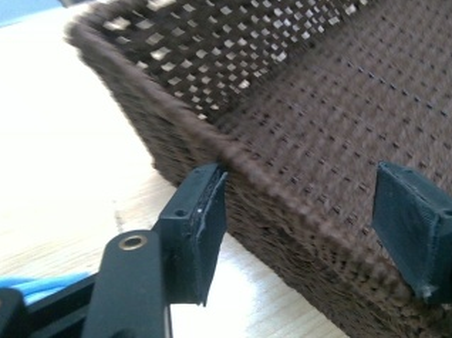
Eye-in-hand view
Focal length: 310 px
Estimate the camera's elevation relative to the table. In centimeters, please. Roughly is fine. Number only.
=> 21
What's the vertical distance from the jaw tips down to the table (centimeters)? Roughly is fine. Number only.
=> 10
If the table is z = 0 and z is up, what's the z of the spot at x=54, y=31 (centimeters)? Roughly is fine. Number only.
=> 0
